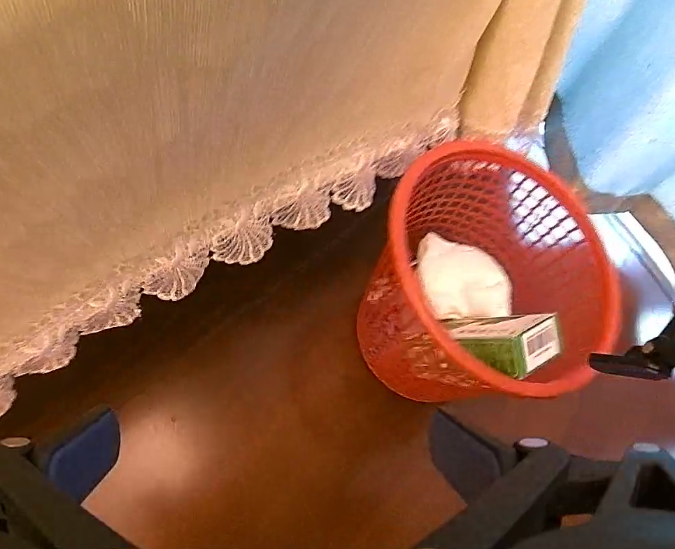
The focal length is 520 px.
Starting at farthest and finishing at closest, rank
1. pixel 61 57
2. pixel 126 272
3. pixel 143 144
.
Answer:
pixel 126 272, pixel 143 144, pixel 61 57

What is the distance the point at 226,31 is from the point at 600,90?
1.872 feet

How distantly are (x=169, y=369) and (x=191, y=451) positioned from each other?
7.1 cm

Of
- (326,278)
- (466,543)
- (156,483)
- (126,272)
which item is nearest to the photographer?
(466,543)

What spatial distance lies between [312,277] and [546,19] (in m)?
0.305

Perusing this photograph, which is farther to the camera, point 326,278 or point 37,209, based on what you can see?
point 326,278

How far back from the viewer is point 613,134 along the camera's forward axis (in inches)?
23.56

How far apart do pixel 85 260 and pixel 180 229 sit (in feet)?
0.210

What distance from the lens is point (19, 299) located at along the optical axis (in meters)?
0.220

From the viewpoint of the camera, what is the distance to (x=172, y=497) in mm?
374

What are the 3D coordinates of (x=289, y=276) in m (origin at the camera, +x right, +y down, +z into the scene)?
(-0.044, 0.002, 0.477)

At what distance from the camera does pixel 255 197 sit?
0.323 metres

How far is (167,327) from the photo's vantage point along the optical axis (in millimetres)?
426

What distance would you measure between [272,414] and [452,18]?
0.336 meters

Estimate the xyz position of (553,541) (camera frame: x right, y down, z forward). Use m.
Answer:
(0.032, 0.037, 0.063)

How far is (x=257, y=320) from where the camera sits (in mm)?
453

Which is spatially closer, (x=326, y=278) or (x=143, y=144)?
(x=143, y=144)

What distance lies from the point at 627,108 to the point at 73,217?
627 mm

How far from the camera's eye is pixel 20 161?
166 millimetres

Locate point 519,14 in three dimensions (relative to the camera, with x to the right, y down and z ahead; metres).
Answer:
(0.138, -0.191, 0.335)

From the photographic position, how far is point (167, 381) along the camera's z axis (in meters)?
0.411

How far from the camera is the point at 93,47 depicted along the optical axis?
155 mm
